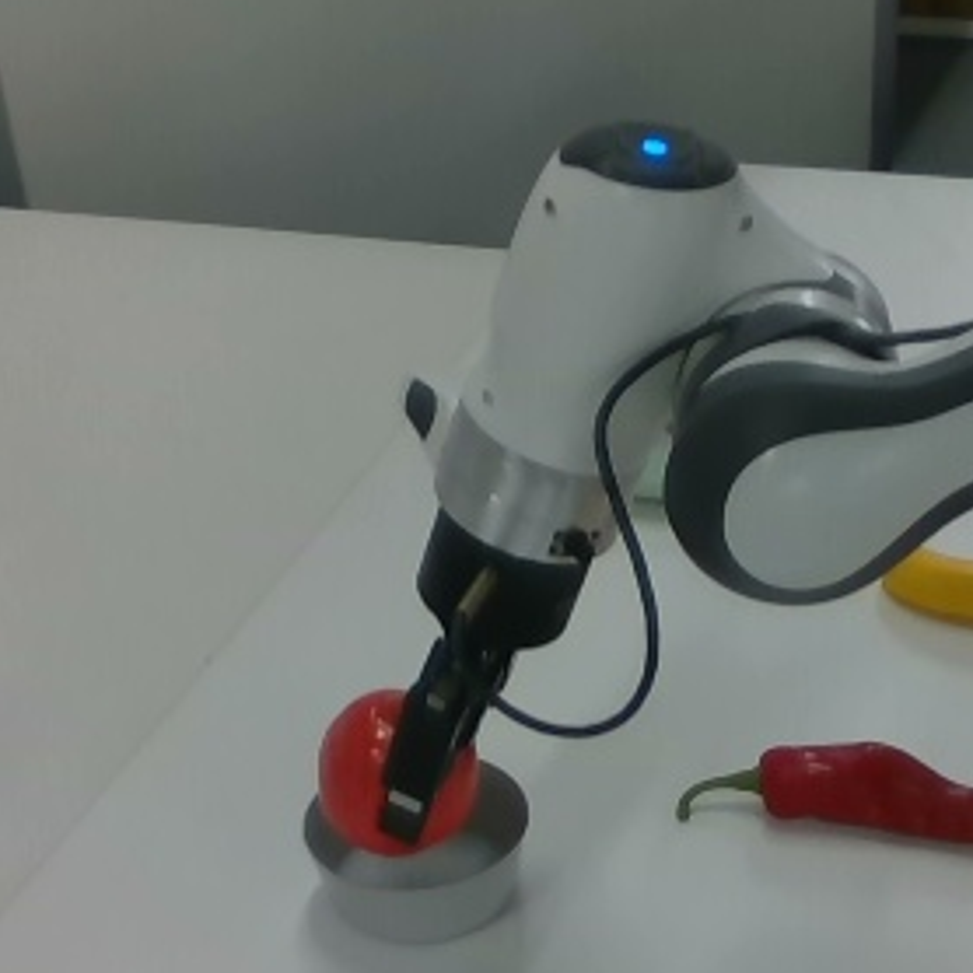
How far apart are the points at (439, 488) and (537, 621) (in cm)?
7.5
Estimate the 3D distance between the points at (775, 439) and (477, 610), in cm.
19.9
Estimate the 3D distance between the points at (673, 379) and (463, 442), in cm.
9.4
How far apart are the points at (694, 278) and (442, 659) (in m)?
0.215
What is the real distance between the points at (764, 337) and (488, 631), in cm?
19.5
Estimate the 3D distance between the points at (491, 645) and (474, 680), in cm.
2.1
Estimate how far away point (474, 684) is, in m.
0.976
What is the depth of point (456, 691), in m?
0.978
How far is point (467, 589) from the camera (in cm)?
95.0
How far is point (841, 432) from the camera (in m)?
0.797
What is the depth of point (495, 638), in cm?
96.0
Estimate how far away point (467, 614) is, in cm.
95.6
